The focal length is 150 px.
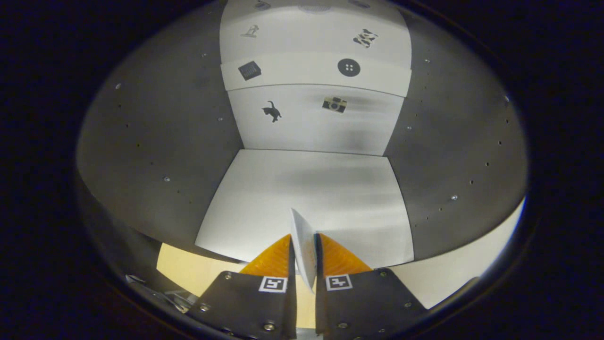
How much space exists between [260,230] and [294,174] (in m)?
0.130

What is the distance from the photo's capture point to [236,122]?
303 millimetres

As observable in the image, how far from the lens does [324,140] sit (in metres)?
0.333

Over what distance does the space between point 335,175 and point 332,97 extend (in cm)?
17.0

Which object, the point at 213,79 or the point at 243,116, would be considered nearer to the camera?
the point at 213,79

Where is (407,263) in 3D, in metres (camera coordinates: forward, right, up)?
(0.155, 0.151, -0.148)

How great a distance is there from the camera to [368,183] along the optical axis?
265 millimetres

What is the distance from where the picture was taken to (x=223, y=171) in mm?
276

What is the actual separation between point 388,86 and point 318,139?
20.0 centimetres

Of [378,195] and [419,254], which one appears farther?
[378,195]

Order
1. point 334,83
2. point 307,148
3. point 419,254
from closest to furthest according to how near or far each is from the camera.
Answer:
point 419,254 < point 334,83 < point 307,148

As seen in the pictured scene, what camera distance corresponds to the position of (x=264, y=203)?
0.777 feet

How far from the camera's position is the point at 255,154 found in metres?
0.328

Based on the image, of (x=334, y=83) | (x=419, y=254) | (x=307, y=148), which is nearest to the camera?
(x=419, y=254)

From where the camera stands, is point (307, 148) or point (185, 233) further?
point (307, 148)

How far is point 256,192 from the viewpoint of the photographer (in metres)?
0.253

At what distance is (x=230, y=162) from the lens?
11.84 inches

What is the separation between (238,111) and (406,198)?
0.382 m

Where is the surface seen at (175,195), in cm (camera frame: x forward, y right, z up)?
(14.9, -17.2, -2.9)

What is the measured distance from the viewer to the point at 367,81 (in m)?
0.213

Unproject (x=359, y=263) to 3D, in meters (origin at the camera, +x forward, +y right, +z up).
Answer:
(0.084, 0.036, -0.067)

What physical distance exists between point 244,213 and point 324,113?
10.02 inches

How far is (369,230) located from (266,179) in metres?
0.198
